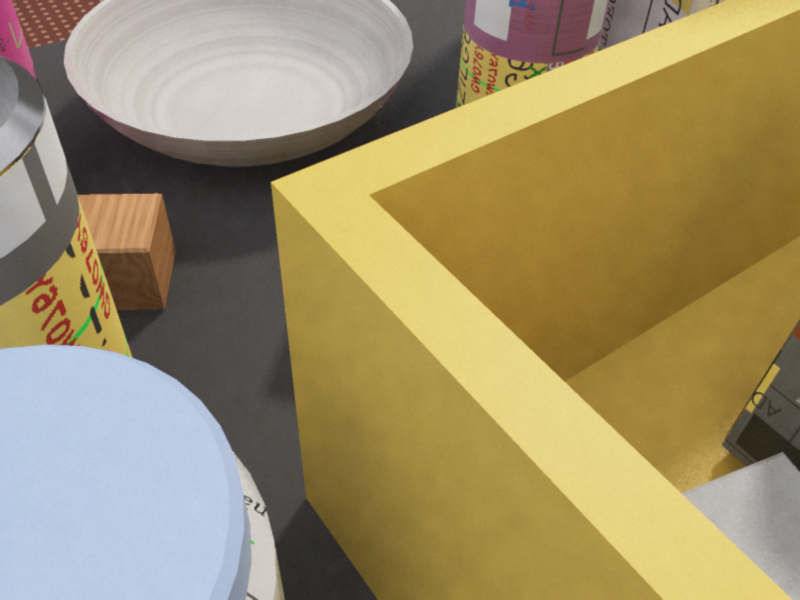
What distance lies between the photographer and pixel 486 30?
0.298m

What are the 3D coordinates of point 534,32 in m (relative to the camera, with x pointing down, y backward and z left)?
(-0.095, -0.289, -0.048)

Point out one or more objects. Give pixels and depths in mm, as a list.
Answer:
- bowl [238,73]: 395 mm

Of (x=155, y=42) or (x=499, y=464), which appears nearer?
(x=499, y=464)

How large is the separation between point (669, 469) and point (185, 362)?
0.529 ft

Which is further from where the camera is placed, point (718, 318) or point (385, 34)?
point (385, 34)

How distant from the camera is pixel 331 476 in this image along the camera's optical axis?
0.690 ft

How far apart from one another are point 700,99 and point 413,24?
0.853ft

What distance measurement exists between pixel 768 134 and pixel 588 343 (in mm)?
84

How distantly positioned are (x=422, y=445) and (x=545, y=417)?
3.4cm

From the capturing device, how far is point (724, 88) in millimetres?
213

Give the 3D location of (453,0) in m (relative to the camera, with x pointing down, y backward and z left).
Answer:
(-0.169, -0.459, -0.030)

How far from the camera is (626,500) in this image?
11.2 cm

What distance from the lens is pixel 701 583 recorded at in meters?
0.104

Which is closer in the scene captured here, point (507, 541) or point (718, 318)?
point (507, 541)

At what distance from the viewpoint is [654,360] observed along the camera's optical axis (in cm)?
28.1

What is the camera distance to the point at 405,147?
166 mm

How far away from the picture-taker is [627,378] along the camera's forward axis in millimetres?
275
